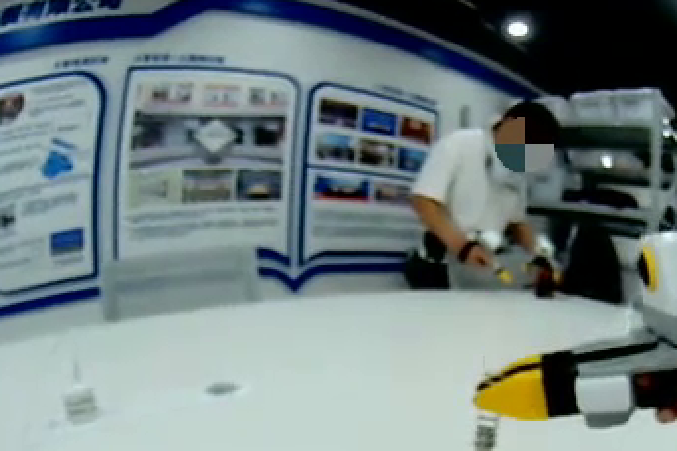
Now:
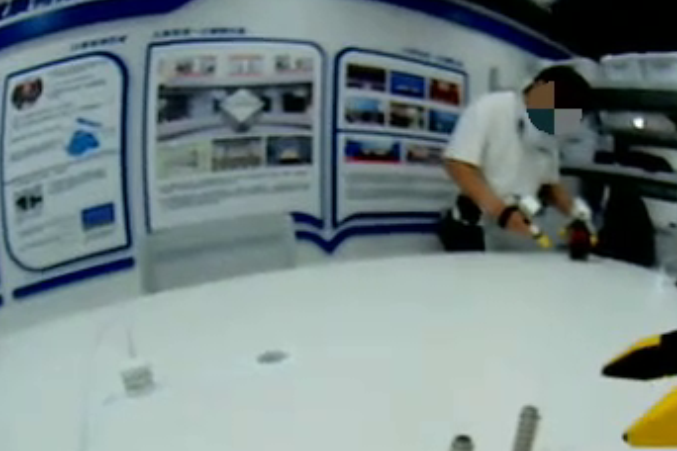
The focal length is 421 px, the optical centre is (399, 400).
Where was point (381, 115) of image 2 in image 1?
[351, 152]
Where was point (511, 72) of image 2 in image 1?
[483, 110]
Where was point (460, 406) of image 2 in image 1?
[411, 445]
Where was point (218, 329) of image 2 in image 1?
[171, 359]
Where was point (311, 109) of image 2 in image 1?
[283, 144]
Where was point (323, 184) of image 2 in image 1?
[291, 221]
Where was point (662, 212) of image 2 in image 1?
[628, 250]
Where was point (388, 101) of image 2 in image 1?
[359, 138]
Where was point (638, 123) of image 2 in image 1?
[606, 161]
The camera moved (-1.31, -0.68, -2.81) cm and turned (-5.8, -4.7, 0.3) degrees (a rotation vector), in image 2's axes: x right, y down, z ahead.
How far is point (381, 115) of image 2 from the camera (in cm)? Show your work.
In image 1: (351, 152)
Lens distortion: too large to triangulate
Estimated depth ~ 204.9 cm
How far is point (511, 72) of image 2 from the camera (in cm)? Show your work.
In image 1: (483, 110)
Lens distortion: too large to triangulate
Estimated depth ~ 233.7 cm
